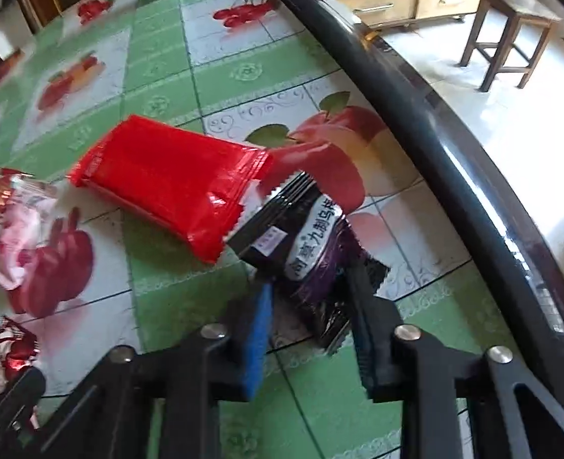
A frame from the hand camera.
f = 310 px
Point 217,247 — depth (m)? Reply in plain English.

Point 217,247 appears at a camera distance of 0.139 m.

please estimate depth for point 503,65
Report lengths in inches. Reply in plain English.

The range from the camera to point 503,65 is 42.8 in.

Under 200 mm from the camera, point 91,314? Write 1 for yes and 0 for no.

1

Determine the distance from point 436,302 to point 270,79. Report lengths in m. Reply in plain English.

The Euclidean distance from point 436,302 to point 270,79 measures 0.165 m.

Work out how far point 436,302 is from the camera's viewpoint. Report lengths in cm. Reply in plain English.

The depth of point 436,302 is 12.0 cm.

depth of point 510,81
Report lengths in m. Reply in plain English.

Measured from the camera, point 510,81 is 1.145 m away.

